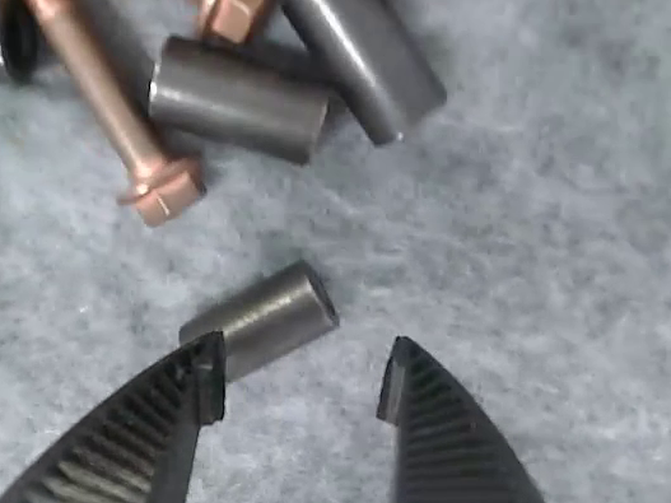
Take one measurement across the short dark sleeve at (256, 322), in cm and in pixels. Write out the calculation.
True size ≈ 1.7 cm
Endpoints: (240, 291), (275, 358)
Size in the image = sqrt((275 - 240)^2 + (358 - 291)^2) = 76 px
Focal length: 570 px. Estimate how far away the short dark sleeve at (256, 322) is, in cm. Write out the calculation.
Distance = focal length * true size / size in the image = 570 * 1.7 / 76 = 12.8 cm
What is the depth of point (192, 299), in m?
0.143
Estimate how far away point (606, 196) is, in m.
0.133
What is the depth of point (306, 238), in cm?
13.7
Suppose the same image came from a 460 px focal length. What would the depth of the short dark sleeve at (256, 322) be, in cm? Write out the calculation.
Distance = focal length * true size / size in the image = 460 * 1.7 / 76 = 10.3 cm
